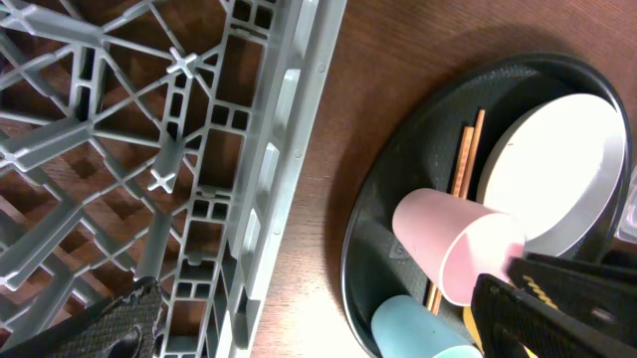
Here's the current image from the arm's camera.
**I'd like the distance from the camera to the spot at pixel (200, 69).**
206 millimeters

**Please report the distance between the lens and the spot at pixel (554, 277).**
211 millimeters

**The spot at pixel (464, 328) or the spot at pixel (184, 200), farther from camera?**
the spot at pixel (464, 328)

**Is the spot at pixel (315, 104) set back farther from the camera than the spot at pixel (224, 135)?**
no

